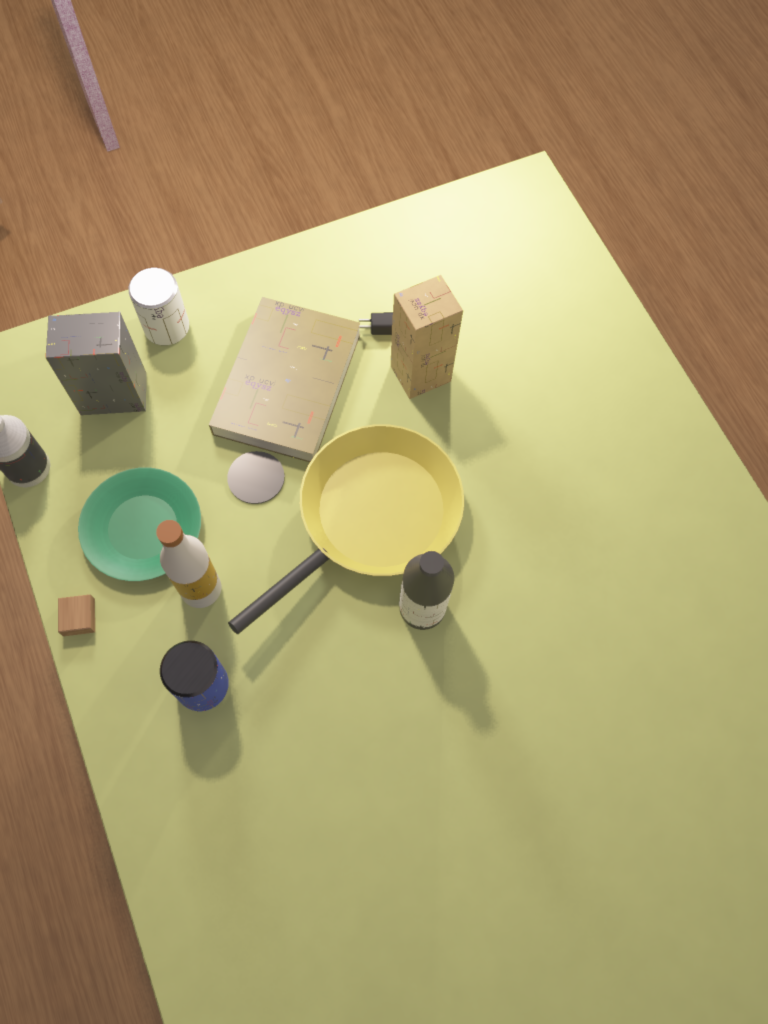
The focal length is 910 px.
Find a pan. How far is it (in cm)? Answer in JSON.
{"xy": [371, 507], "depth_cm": 136.6}
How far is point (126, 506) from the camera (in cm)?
135.9
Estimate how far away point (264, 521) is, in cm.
135.8
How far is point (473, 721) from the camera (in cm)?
125.4
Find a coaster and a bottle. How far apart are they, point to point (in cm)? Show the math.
Coaster: at (255, 477), depth ≈ 138.0 cm
Bottle: at (426, 590), depth ≈ 115.7 cm
Offset across the image ≈ 29.2 cm
Depth offset = 138.0 − 115.7 = 22.3 cm
Distance = √(offset across the image² + depth offset²) = √(29.2² + 22.3²) = 36.7 cm
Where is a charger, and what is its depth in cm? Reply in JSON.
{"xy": [379, 323], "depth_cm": 146.0}
